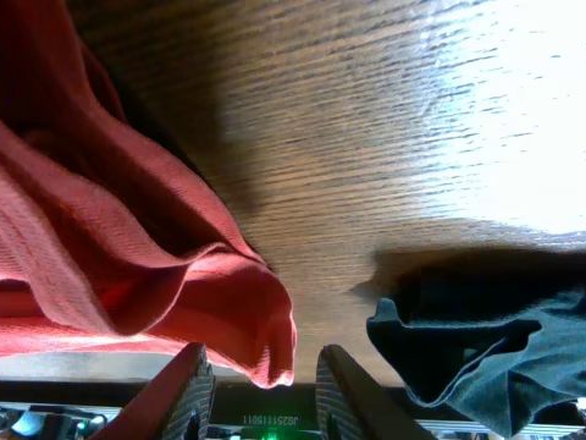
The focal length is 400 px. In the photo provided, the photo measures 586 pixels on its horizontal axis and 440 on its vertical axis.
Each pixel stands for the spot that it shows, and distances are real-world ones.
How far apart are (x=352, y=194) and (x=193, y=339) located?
57 mm

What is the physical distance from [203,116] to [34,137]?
2.8 cm

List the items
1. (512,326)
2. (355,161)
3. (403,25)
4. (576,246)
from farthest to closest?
(512,326)
(576,246)
(355,161)
(403,25)

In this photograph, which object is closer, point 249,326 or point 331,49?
point 331,49

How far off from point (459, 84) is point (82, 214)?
6.3 centimetres

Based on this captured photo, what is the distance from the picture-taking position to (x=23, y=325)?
0.110m

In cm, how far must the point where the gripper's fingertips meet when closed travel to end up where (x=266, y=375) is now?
2.0

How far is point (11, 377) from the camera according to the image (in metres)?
0.367

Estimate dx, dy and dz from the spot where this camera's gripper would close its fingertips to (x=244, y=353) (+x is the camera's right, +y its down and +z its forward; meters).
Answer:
(-0.006, 0.003, 0.016)

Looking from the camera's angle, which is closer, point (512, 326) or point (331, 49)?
point (331, 49)

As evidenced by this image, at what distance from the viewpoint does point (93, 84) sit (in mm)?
58

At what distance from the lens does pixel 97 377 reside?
1.105ft

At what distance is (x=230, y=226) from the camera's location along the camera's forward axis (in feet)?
0.314

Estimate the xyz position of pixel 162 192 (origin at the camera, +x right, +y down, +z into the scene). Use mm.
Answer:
(-26, -5, 78)

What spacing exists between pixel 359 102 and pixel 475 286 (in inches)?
2.99

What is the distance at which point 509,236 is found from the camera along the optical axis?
10.5cm

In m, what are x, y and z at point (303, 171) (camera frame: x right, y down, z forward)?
(0.002, -0.010, 0.085)

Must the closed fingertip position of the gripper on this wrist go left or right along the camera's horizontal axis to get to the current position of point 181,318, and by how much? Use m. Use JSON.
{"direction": "left", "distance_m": 0.023}

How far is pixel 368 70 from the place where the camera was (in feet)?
0.209

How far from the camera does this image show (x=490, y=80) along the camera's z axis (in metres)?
0.065

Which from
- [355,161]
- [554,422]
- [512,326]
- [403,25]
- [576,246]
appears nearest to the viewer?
[403,25]

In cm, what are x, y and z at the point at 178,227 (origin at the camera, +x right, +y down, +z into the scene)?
(-2.6, 0.2, 9.0)

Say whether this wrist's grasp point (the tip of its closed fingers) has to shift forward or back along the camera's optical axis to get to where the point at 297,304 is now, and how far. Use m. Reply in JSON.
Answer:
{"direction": "forward", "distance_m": 0.058}

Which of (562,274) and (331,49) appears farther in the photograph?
(562,274)

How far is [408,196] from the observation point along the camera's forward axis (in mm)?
92

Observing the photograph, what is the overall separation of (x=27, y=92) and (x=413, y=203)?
79 mm

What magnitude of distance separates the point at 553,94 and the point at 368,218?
4.5 cm
